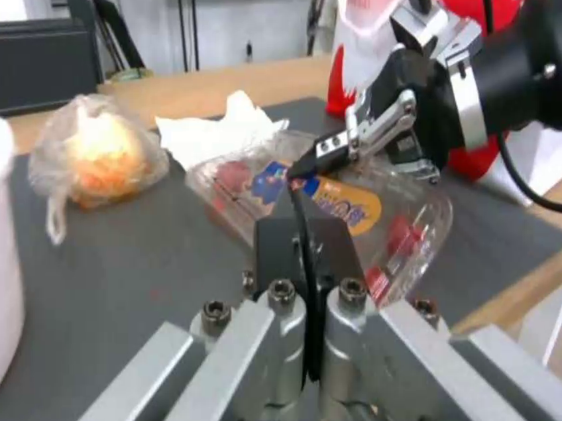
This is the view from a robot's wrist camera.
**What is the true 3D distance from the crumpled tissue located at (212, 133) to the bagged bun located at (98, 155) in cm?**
14.1cm

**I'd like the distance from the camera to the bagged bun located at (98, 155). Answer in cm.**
29.6cm

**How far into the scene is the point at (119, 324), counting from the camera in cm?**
21.0cm

